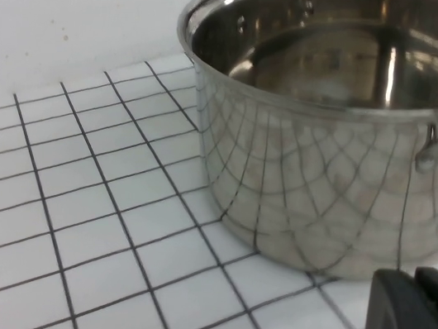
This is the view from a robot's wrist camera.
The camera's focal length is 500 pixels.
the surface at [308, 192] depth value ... 276 mm
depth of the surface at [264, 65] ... 423 mm
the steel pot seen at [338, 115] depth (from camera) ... 234 mm
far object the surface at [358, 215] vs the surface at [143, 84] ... The surface at [143, 84]
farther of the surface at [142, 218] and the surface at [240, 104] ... The surface at [142, 218]
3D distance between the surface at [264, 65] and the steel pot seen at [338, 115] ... 199 mm
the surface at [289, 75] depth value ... 436 mm
